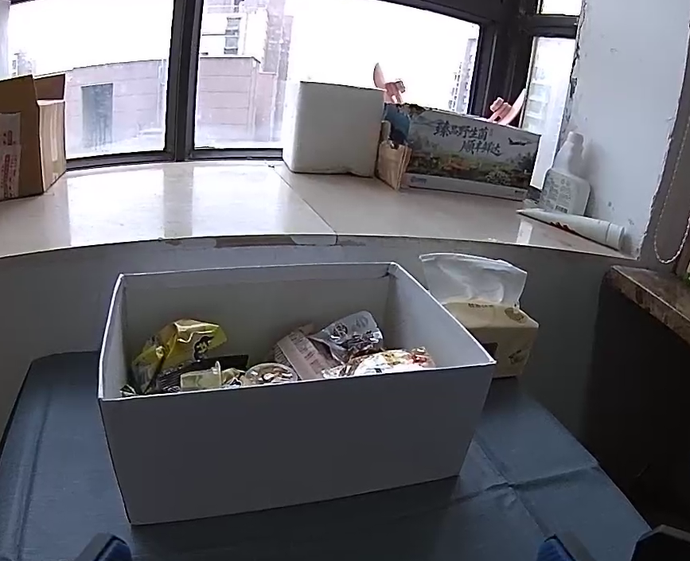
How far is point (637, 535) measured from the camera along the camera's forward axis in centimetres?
34.7

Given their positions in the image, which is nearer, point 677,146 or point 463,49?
point 677,146

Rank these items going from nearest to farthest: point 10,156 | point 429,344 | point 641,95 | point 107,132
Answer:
point 429,344, point 10,156, point 641,95, point 107,132

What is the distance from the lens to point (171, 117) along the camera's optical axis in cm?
97.0

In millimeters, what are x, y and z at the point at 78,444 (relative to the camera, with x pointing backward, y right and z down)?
(-381, -246, 138)

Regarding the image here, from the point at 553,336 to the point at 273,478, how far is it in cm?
59.1

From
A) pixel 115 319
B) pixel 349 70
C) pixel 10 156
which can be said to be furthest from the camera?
pixel 349 70

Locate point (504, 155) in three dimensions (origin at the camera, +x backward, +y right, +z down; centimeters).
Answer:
(-95.3, 32.3, -26.9)

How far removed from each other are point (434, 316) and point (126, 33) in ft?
2.963

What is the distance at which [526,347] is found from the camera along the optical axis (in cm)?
55.8

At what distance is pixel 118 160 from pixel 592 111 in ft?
3.179

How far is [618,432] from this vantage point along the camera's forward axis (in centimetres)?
96.6

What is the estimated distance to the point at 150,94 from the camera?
3.139ft

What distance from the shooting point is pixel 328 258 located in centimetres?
58.8

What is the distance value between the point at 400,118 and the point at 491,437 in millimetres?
636

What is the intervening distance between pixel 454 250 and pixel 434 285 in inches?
4.55

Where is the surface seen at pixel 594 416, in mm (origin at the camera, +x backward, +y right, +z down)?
(-902, 528, 260)

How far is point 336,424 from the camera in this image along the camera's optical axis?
33.1cm

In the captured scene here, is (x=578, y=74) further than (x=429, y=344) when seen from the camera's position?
Yes

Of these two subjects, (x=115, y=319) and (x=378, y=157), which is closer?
(x=115, y=319)

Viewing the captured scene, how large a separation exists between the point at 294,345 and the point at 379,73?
0.745 m

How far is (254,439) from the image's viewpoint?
312 mm

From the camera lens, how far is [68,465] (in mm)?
355
